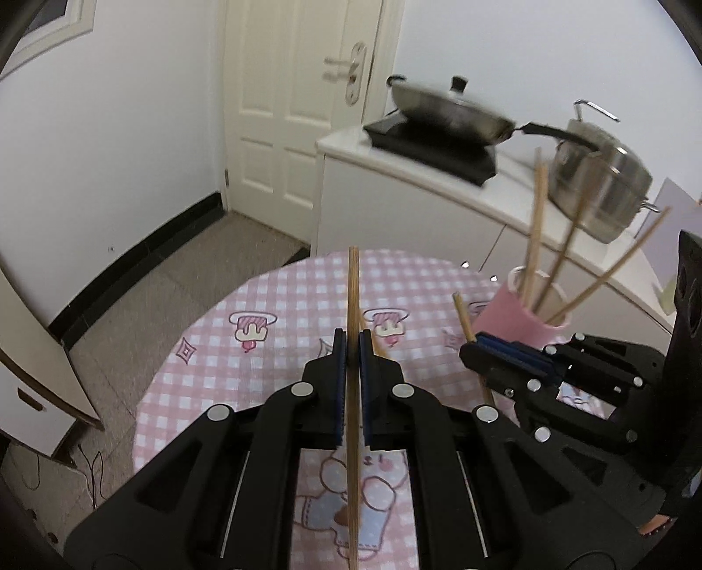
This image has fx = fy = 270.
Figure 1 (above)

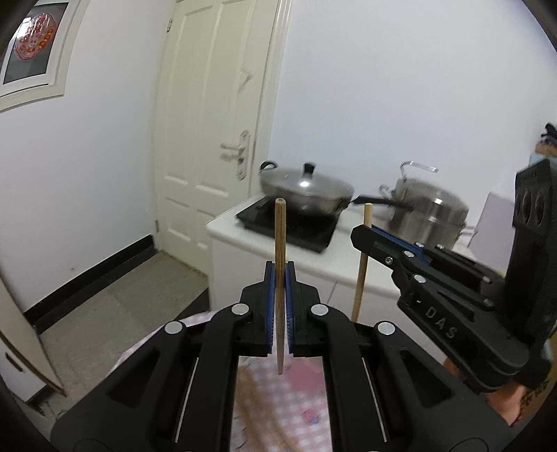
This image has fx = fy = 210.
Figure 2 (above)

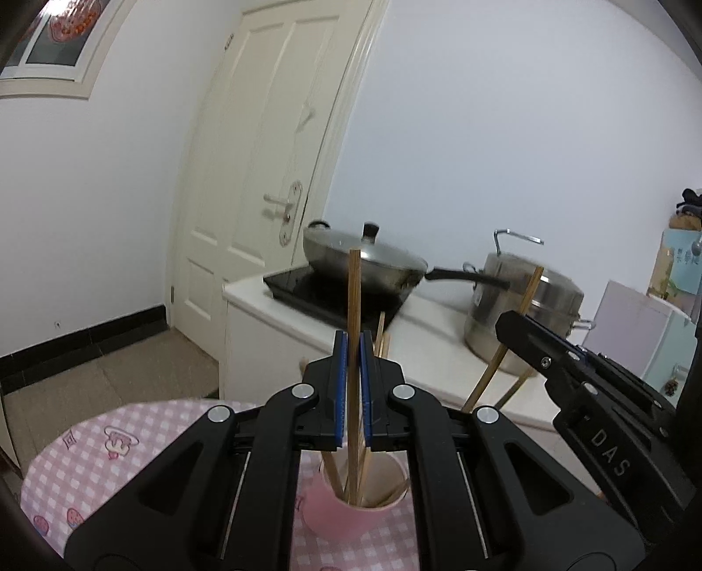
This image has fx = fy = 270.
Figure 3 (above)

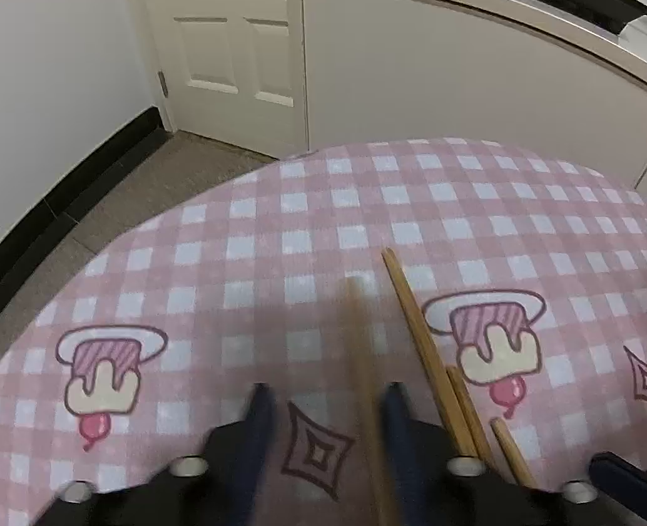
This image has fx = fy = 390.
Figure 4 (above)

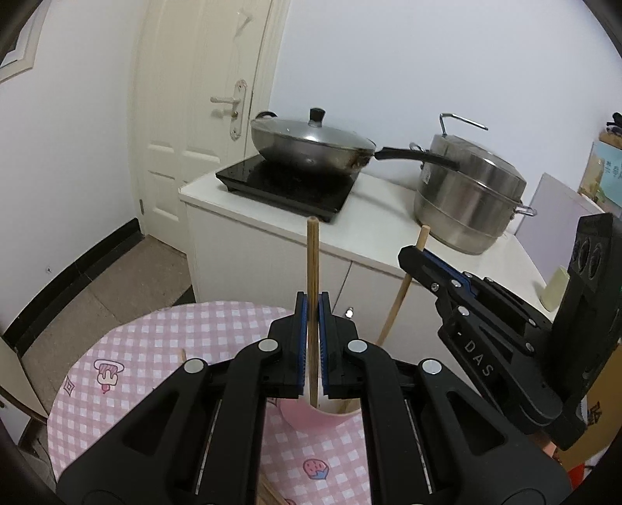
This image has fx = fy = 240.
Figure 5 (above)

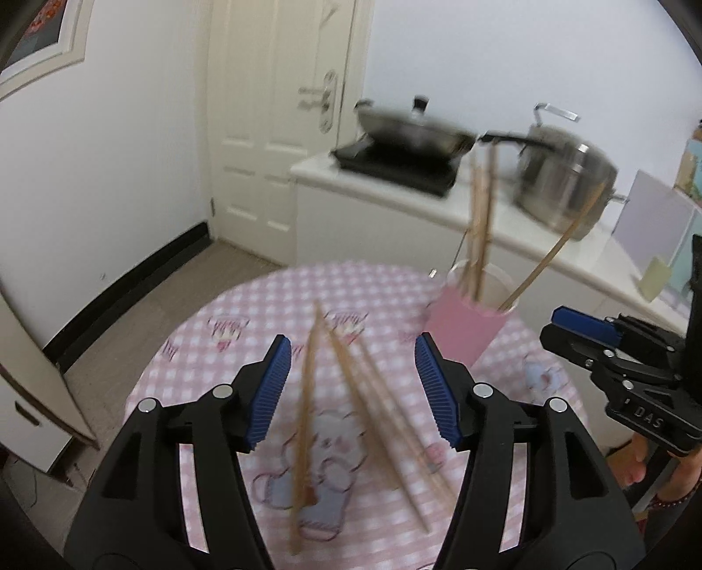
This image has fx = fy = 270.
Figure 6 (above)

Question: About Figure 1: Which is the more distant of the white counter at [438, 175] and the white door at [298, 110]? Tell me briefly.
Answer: I'd go with the white door.

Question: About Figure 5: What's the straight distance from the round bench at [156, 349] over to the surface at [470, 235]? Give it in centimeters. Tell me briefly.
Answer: About 63.4cm, straight-line.

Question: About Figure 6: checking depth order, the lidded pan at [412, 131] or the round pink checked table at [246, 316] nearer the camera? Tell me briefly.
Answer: That would be the round pink checked table.

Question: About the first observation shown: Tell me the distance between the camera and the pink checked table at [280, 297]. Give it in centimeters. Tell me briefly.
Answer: Looks like 30.8cm.

